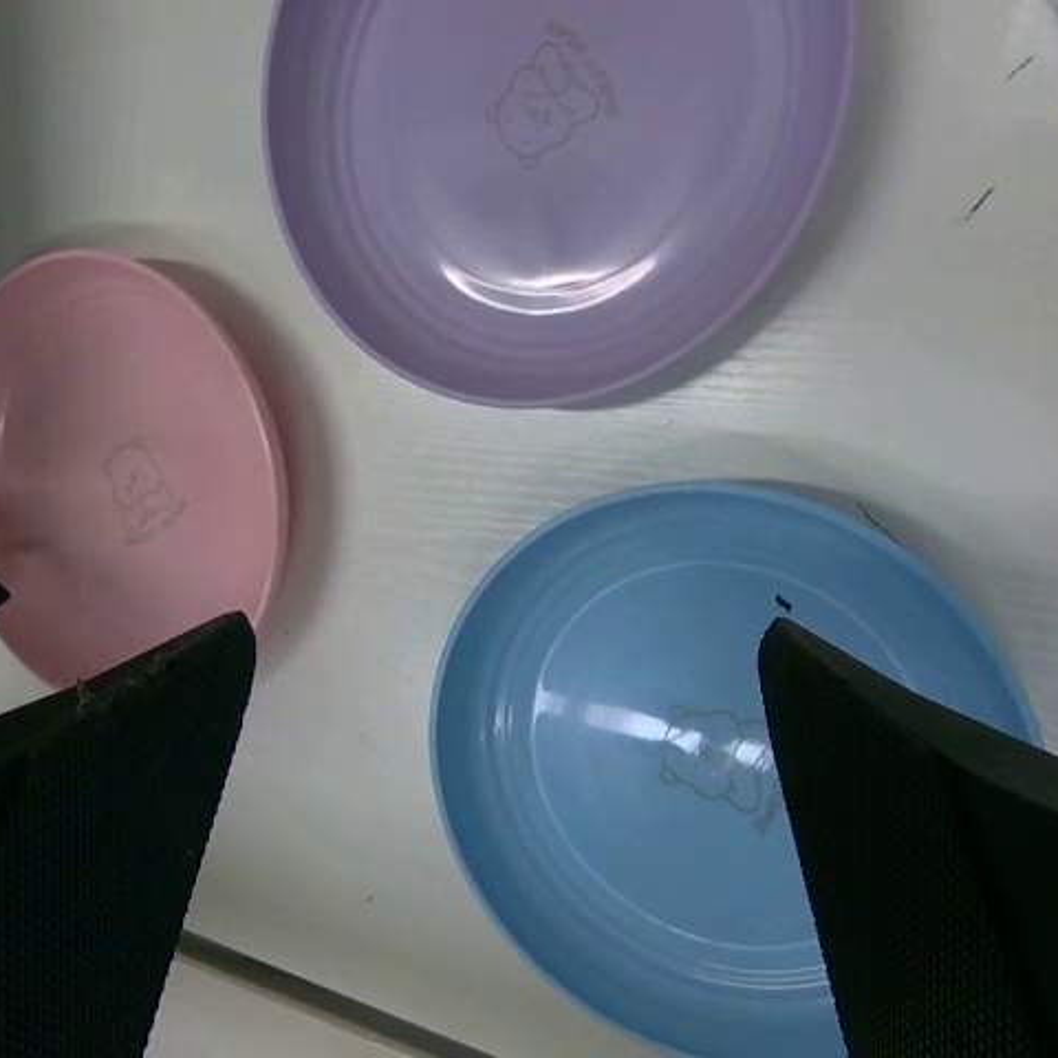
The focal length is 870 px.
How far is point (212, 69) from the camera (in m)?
0.340
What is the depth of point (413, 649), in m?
0.344
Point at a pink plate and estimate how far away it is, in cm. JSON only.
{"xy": [113, 461], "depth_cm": 39.3}
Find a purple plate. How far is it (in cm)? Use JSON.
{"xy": [534, 197], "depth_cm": 29.6}
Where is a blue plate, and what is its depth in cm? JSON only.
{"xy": [609, 781], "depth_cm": 31.2}
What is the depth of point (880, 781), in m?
0.097
